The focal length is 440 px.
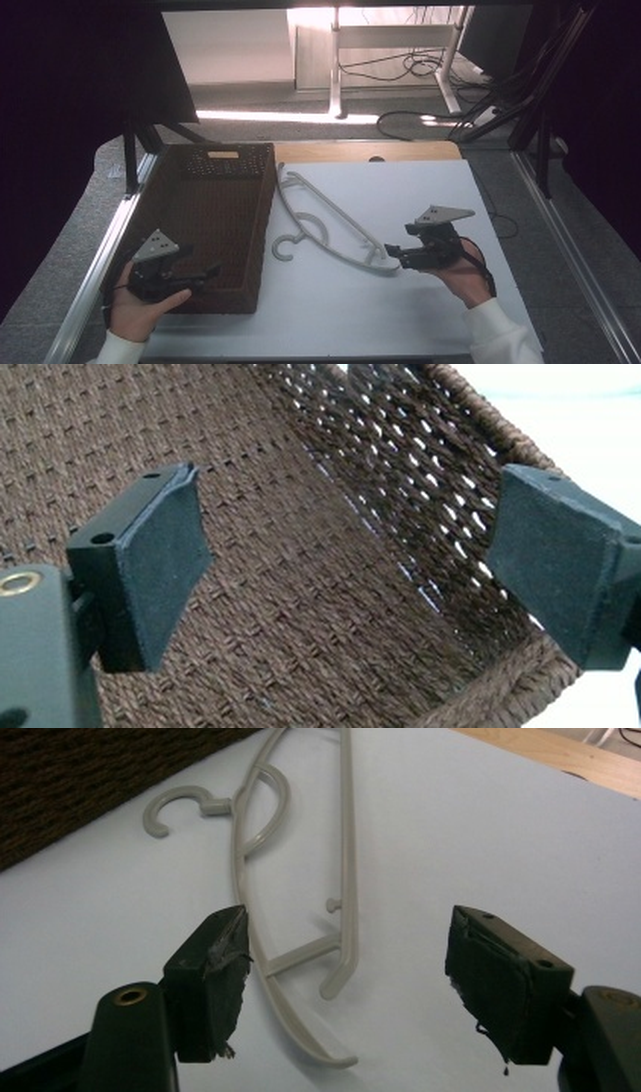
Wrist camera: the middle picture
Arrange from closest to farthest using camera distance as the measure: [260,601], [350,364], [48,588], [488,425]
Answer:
[48,588]
[488,425]
[350,364]
[260,601]

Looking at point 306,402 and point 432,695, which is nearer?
point 432,695

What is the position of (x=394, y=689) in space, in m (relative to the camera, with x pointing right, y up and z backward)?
(0.036, -0.070, -0.213)

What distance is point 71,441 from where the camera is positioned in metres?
0.272

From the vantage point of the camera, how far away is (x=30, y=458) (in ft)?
0.864

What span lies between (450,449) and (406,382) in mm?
33

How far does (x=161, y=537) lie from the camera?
3.53 inches

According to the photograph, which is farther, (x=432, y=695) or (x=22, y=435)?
(x=22, y=435)

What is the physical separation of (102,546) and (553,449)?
0.315m

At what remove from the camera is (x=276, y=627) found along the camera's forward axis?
224 millimetres

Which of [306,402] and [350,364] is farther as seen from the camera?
[306,402]

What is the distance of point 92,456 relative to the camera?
0.876 ft

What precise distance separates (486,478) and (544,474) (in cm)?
6.2

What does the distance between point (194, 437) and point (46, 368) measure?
0.126 metres

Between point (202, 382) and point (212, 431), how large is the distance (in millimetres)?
47

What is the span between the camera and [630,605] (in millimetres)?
77

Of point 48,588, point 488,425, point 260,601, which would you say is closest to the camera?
point 48,588

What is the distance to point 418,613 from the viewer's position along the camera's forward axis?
23.3cm

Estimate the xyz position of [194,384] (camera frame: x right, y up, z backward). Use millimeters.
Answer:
(-89, 114, -302)

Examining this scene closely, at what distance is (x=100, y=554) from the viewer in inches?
2.93

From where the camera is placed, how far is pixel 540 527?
0.093 m

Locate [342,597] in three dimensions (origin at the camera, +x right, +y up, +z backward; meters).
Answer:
(0.012, -0.027, -0.234)

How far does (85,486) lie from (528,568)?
24.9 cm
